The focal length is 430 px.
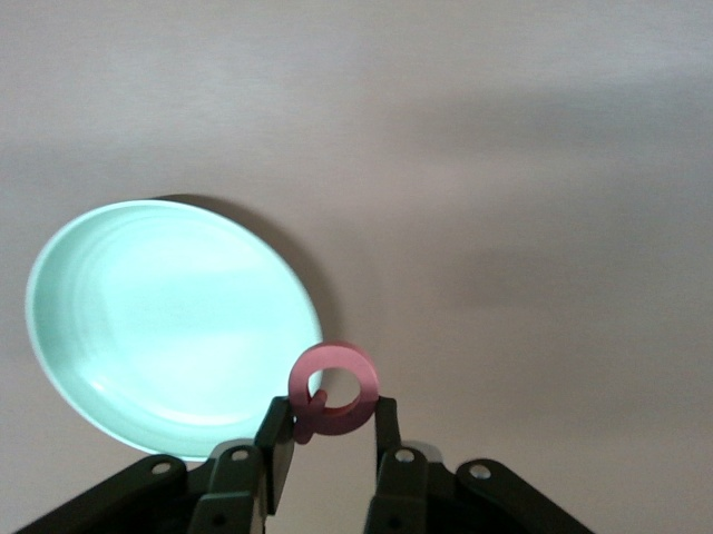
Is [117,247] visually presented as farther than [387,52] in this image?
Yes

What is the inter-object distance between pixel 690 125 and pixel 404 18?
0.176 metres

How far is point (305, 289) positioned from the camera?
0.298 metres

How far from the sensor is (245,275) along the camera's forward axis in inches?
11.49

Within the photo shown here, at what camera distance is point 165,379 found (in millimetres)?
326

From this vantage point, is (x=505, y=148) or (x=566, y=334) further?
(x=566, y=334)

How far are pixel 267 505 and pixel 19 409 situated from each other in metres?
0.343

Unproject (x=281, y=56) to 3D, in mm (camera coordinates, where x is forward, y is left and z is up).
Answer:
(248, 45, 125)

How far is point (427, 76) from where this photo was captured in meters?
0.247

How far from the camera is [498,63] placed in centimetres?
24.3

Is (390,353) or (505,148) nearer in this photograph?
(505,148)

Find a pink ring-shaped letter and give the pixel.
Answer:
(334, 386)

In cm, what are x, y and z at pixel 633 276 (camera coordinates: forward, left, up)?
(28.1, -18.0, -0.3)

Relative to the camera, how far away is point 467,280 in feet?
0.948

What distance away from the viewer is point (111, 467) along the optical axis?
1.209 ft

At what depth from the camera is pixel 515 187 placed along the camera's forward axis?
266 millimetres

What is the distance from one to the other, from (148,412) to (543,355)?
0.979 feet

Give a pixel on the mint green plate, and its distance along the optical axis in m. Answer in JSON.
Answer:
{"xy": [167, 318], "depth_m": 0.309}

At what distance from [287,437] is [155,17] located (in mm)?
243
